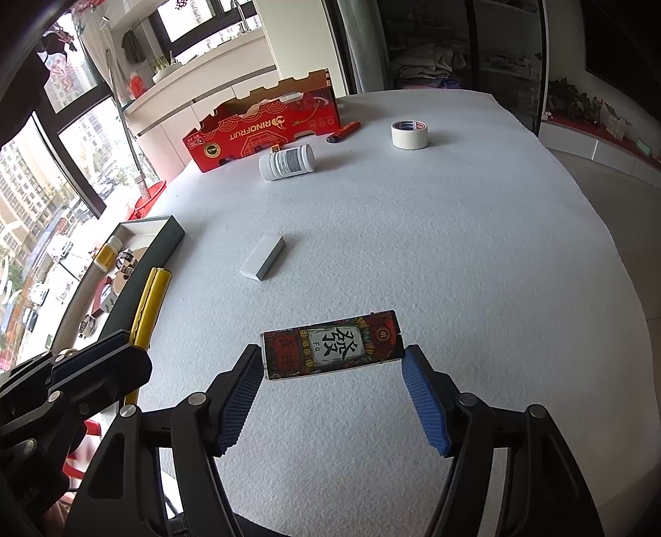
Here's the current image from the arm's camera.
* **the knife at (150, 297) depth (inches):** 3.5
* **depth reading for the red patterned box at (330, 344) (inches):** 4.5
* **the point at (333, 141) z distance from camera (inches):** 14.3
